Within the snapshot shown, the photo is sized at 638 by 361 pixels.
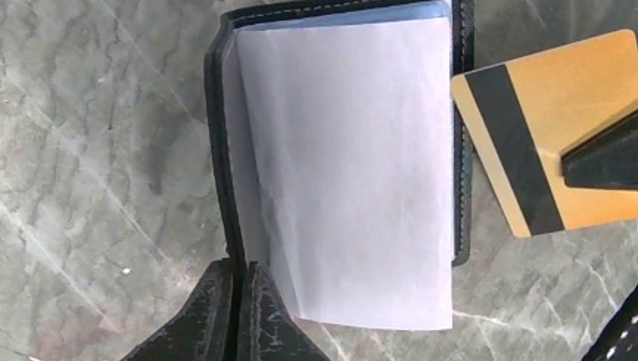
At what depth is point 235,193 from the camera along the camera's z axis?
0.626ft

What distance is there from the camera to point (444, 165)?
19.7cm

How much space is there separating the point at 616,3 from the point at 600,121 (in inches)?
2.34

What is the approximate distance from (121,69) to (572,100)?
13.9 cm

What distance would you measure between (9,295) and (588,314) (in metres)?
0.239

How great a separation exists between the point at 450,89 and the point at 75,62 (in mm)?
111

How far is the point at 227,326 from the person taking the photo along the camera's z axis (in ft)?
0.331

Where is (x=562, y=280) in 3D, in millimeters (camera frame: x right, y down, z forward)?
(103, 43, 277)

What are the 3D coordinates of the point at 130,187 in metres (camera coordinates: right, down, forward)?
(-0.061, 0.002, 0.201)

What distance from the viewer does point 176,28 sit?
7.51 inches

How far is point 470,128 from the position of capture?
0.219 meters

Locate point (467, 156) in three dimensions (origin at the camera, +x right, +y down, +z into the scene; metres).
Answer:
(0.053, -0.008, 0.236)

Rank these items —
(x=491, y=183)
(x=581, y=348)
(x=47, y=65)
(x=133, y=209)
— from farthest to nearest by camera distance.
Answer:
(x=581, y=348) → (x=491, y=183) → (x=133, y=209) → (x=47, y=65)

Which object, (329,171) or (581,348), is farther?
(581,348)

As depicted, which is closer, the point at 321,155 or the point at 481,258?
the point at 321,155

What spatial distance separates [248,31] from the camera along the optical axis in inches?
7.32

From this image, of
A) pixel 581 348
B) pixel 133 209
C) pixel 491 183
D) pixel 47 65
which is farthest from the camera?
pixel 581 348

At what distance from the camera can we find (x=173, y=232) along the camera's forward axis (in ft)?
0.689

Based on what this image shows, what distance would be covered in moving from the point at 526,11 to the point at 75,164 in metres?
0.162

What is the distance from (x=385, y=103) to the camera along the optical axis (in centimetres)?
18.9

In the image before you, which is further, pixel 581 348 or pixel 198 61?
pixel 581 348

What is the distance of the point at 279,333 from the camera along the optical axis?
0.098 metres

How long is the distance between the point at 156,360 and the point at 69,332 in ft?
0.460
